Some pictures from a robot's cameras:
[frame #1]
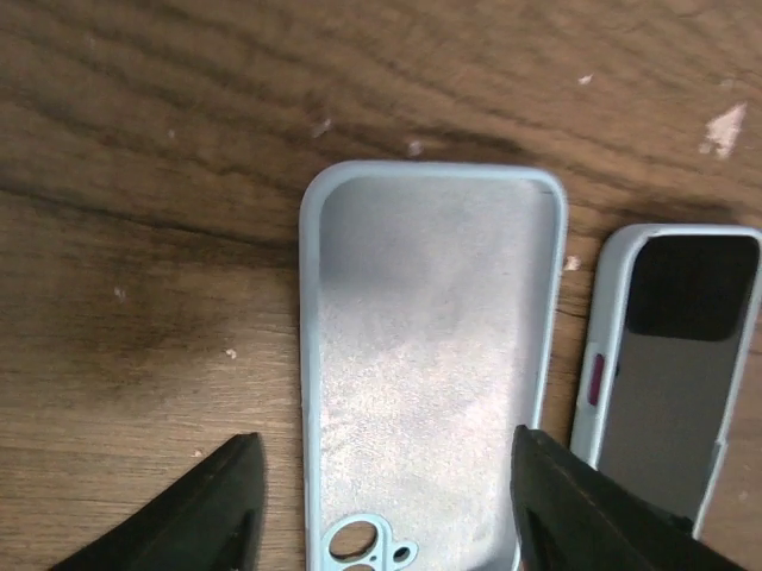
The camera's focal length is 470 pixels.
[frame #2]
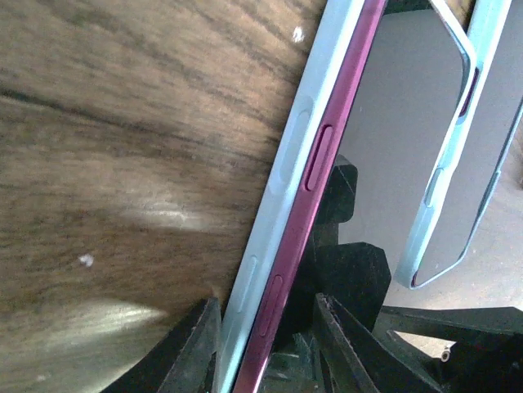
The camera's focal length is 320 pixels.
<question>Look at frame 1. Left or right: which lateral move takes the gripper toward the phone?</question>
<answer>right</answer>
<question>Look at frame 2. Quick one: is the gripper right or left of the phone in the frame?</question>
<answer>left</answer>
